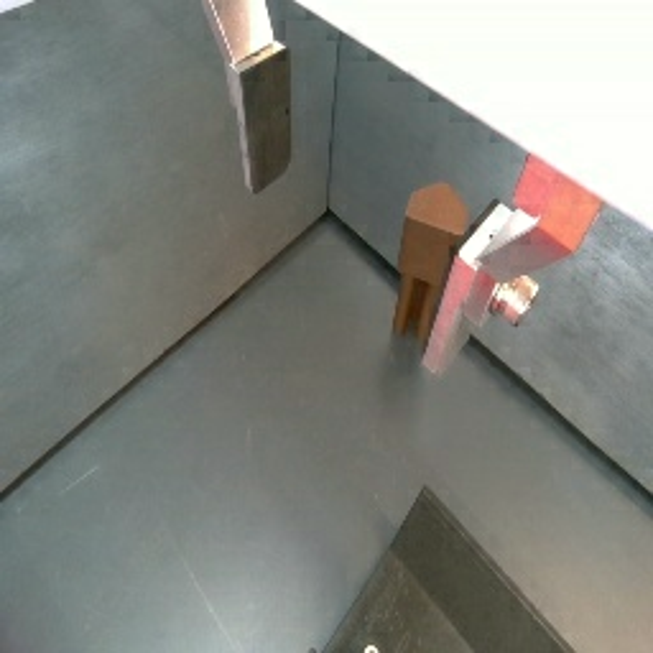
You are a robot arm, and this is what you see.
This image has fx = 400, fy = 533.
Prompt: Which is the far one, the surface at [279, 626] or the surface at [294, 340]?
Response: The surface at [294, 340].

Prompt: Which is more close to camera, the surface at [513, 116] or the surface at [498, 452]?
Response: The surface at [513, 116].

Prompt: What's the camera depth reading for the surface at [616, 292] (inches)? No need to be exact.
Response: ~11 inches.

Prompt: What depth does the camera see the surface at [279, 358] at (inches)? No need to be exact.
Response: ~13 inches.

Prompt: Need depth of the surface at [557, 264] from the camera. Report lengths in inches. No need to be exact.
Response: ~12 inches.

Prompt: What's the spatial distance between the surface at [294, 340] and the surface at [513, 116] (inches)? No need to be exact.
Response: ~11 inches.

